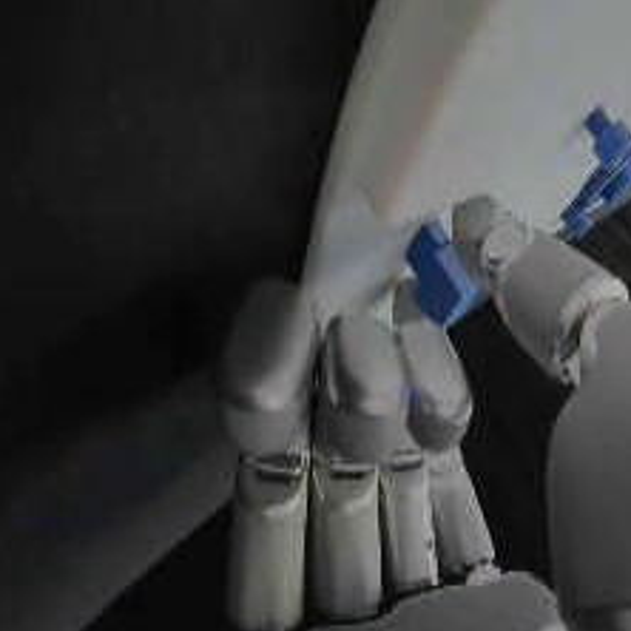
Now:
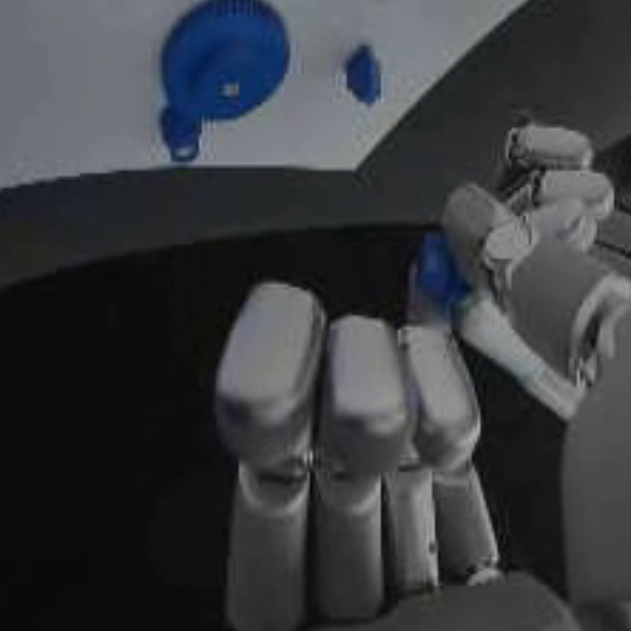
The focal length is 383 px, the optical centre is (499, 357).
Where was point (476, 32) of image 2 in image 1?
out of view
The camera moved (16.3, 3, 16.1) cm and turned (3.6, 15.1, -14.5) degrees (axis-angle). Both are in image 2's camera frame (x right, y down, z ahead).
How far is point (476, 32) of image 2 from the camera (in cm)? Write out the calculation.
In image 1: out of view, so can't triangulate
Estimated depth ≈ 21.7 cm
